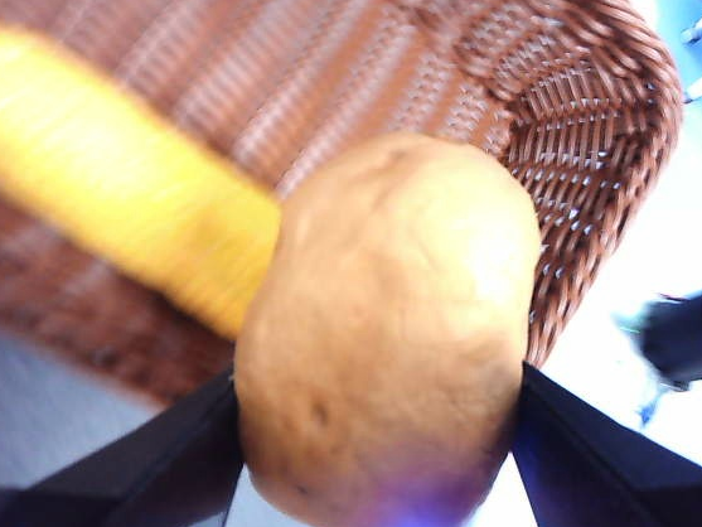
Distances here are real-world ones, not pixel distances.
As the crow flies, pixel [574, 3] to pixel [397, 327] is 20.7 cm.
The Euclidean distance from pixel [629, 330] to pixel [58, 264] measures 38.5 cm.
Along the camera's viewing axis, pixel [629, 330] is 42.9 cm out.
The Euclidean distance from pixel [535, 488] to pixel [319, 438] measures 5.0 cm.
Measured from the camera, the farther of pixel [397, 327] and pixel [58, 264] is pixel [58, 264].
From the lens, pixel [319, 438] is about 10.0 cm away.
